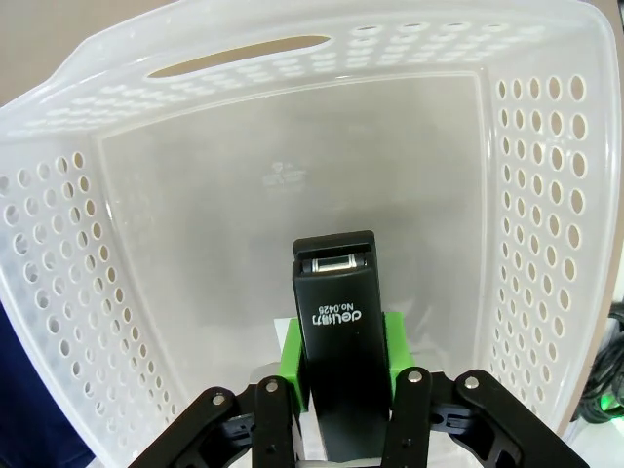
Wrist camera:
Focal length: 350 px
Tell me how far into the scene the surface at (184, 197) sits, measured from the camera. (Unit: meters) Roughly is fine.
0.16
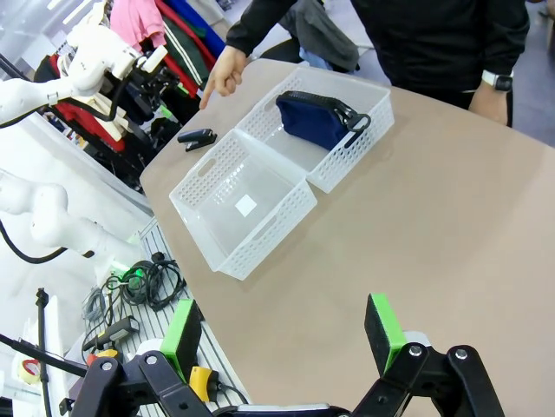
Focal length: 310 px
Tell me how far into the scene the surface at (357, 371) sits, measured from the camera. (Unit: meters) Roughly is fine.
0.36
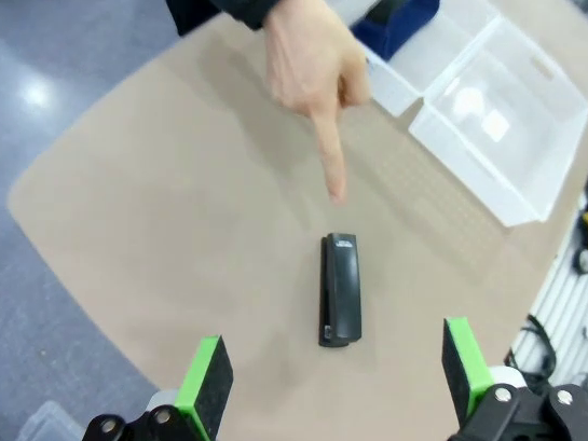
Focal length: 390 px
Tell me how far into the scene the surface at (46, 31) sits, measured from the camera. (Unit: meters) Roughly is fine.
1.43
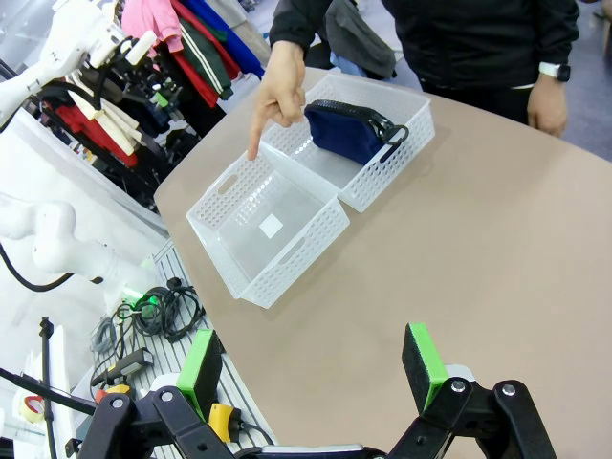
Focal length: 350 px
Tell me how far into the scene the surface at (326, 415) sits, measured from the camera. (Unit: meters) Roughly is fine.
0.40
